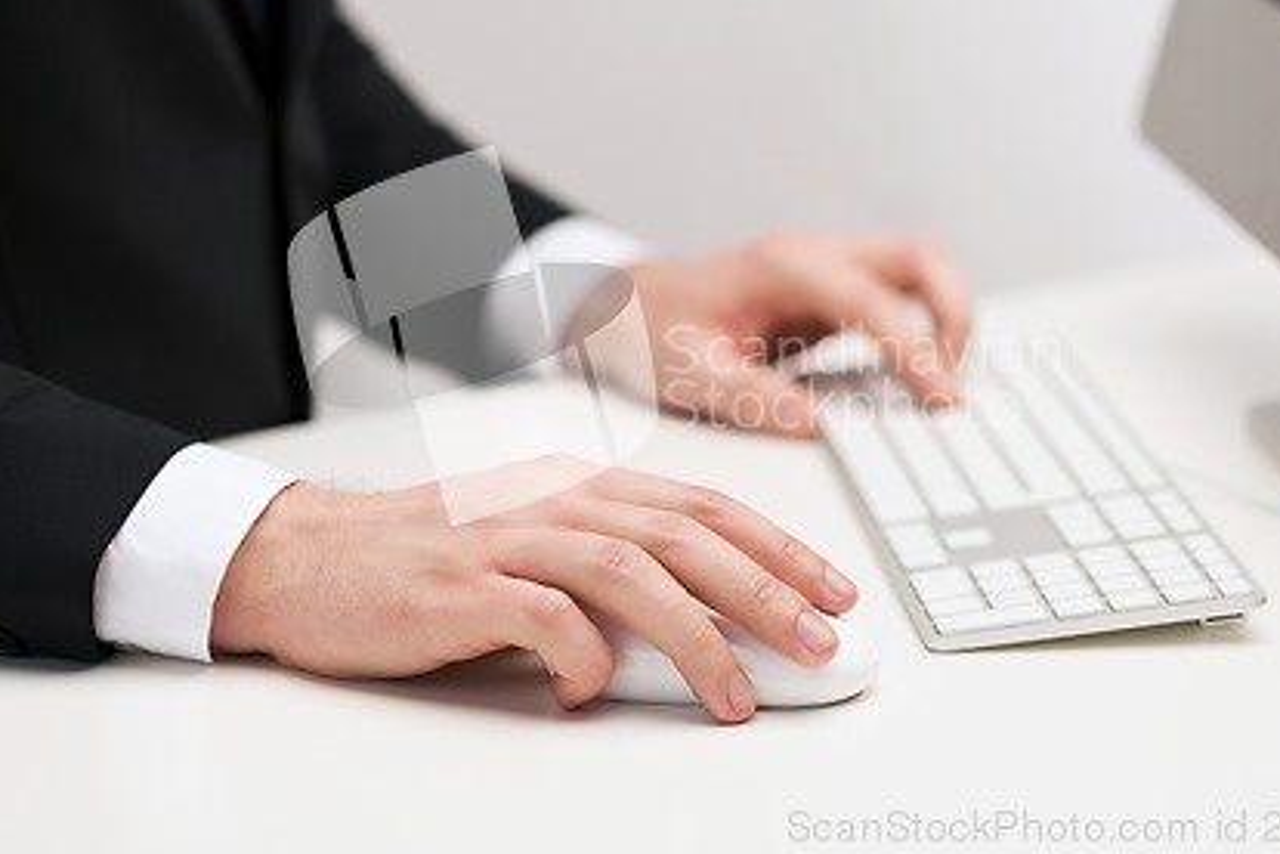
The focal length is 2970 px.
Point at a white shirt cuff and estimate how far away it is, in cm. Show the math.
Pixel: (180, 552)
Edges: (122, 645), (236, 456)
Size in the image = √((236 - 122)² + (645 - 456)²) = 221 px
True size ≈ 7.7 cm
Depth = focal length · true size / size in the image = 2970 · 7.7 / 221 = 103.5 cm
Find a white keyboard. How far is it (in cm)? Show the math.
Pixel: (1024, 508)
Edges: (823, 416), (1259, 604)
Size in the image = √((1259 - 823)² + (604 - 416)²) = 475 px
True size ≈ 17.7 cm
Depth = focal length · true size / size in the image = 2970 · 17.7 / 475 = 110.7 cm
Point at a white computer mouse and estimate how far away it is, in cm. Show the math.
Pixel: (755, 663)
Edges: (616, 669), (876, 669)
Size in the image = 876 - 616 = 260 px
True size ≈ 8.7 cm
Depth = focal length · true size / size in the image = 2970 · 8.7 / 260 = 99.4 cm
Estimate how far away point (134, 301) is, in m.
1.354
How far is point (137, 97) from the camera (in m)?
1.328
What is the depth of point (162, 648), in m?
1.039
